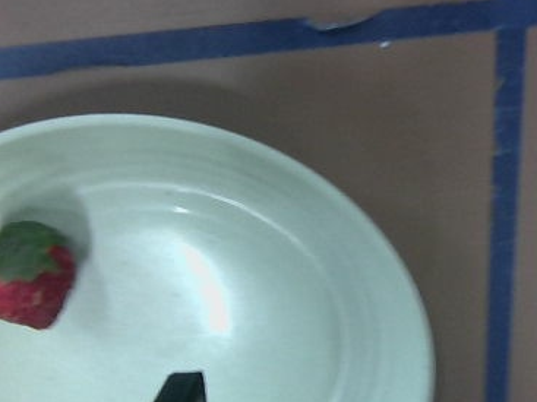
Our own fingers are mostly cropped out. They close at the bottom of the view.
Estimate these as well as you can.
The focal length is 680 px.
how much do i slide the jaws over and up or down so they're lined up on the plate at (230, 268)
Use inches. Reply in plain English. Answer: Jog 2.3 inches left and 0.2 inches up.
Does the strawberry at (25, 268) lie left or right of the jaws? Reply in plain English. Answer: Easy: left.
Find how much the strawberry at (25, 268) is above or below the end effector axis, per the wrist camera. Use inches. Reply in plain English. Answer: The strawberry at (25, 268) is 0.5 inches up.
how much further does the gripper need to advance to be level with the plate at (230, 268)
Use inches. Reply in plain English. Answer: Around 3.1 inches forward.
